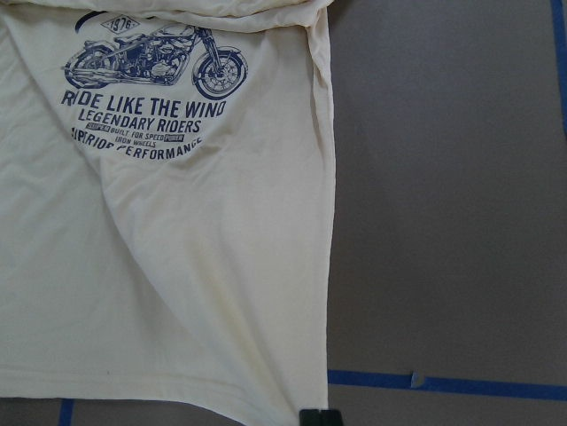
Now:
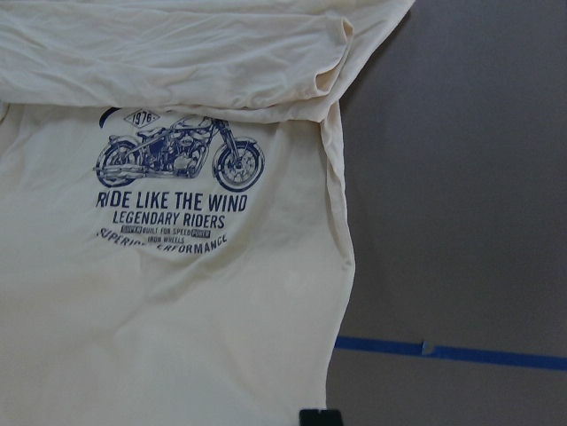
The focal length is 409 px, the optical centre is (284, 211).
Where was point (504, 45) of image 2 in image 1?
[490, 47]
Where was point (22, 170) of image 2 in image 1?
out of view
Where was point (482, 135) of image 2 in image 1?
[470, 142]
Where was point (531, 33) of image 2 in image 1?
[517, 34]
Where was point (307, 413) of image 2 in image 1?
on the gripper
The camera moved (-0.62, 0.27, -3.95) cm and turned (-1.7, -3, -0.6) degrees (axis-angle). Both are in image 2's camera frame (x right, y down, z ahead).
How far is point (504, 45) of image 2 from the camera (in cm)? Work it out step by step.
Match in image 1: (490, 47)
Lens distortion: small
Without the rotation = (490, 47) rotated by (1.7, 3, 0.6) degrees = (522, 30)
Shift in x = 522 - 504 = 18 px
Pixels from centre = 522 - 284 = 238 px
Depth = (focal length × move right - pixels from centre × move ahead) / shift = (409 × (-0.62) - 238 × (-3.95)) / 18 = (-253.58 - (-940.1)) / 18 = 686.52 / 18 = 38.1 cm
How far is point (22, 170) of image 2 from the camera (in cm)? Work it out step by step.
Match in image 1: out of view, so can't triangulate
Depth by eye ≈ 43.6 cm
